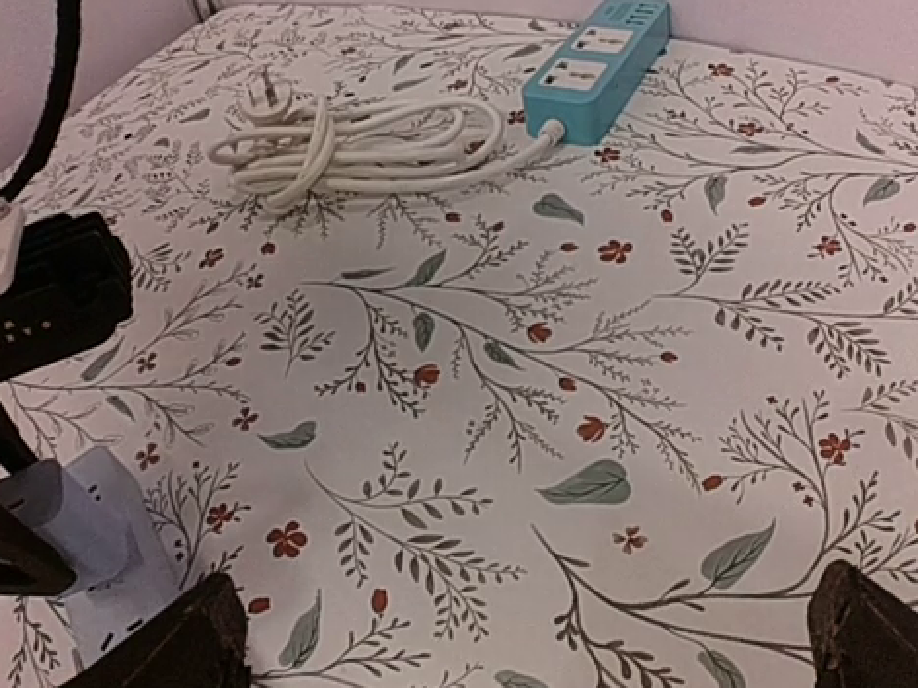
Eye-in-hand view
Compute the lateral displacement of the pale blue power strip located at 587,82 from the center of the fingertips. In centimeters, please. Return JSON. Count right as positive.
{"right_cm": 4.1}
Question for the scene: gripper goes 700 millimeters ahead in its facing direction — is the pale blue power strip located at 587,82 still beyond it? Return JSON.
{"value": false}
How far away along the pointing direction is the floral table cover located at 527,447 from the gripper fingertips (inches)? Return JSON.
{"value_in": 5.5}
